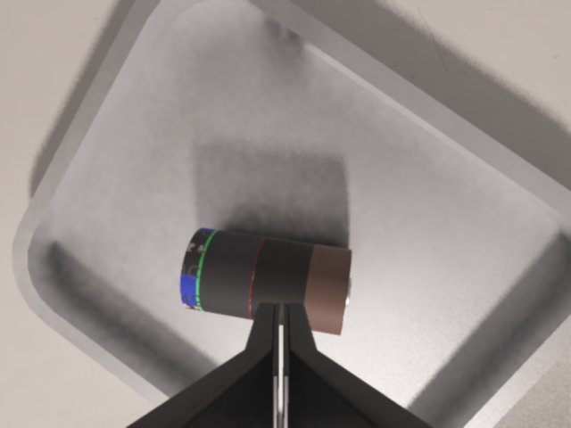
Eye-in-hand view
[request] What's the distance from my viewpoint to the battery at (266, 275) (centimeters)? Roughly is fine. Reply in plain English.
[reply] The battery at (266, 275) has a depth from the camera of 15 cm.
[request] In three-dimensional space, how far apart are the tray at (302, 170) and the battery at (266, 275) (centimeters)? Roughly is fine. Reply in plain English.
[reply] The segment joining the tray at (302, 170) and the battery at (266, 275) has a length of 5 cm.
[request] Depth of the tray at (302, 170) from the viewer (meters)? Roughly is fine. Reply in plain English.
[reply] The tray at (302, 170) appears at a camera distance of 0.17 m.
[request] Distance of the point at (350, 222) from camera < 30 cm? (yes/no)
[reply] yes
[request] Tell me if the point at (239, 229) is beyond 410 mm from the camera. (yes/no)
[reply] no
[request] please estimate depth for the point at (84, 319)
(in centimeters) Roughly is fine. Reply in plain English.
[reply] The point at (84, 319) lies at roughly 19 cm from the camera.
